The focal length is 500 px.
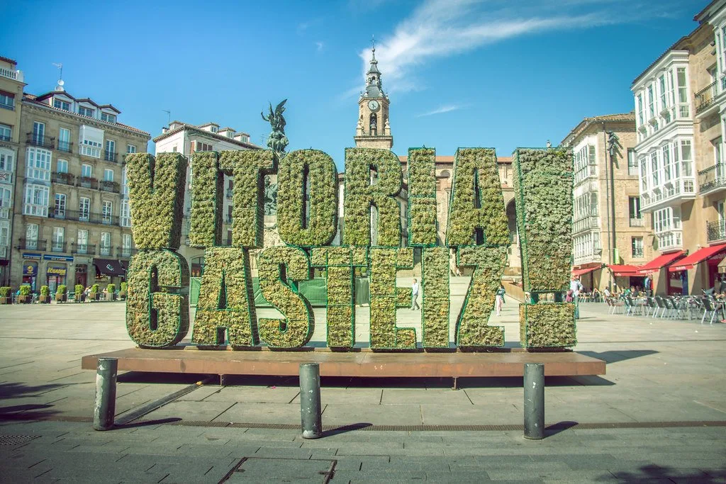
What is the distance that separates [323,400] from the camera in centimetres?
815

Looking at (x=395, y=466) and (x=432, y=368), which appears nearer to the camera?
(x=395, y=466)

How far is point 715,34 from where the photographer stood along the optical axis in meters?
25.3

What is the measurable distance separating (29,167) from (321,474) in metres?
52.1

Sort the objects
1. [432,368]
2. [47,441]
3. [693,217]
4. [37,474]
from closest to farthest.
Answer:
1. [37,474]
2. [47,441]
3. [432,368]
4. [693,217]

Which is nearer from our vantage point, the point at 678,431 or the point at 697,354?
the point at 678,431

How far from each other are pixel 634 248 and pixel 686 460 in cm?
4167

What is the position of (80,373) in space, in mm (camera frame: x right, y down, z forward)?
(-5700, 2661, 10094)

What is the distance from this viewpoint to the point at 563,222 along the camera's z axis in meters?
9.82

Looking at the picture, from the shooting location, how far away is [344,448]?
18.7ft

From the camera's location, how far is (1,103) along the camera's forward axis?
44.0m

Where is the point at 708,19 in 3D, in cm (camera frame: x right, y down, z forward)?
(1788, -1151, 2588)

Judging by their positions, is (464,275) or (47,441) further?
(464,275)

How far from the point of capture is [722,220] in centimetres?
2588

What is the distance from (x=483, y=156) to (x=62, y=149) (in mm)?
50734

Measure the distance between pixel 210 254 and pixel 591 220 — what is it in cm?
3986

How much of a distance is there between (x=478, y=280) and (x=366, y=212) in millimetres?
2582

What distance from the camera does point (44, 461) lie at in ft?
17.1

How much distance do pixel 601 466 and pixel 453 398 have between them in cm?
325

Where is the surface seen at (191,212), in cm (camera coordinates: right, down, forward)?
(-364, -63, 1060)

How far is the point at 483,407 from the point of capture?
7539 millimetres

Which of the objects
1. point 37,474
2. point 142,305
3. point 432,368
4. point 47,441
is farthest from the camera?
point 142,305

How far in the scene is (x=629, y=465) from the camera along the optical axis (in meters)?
5.07
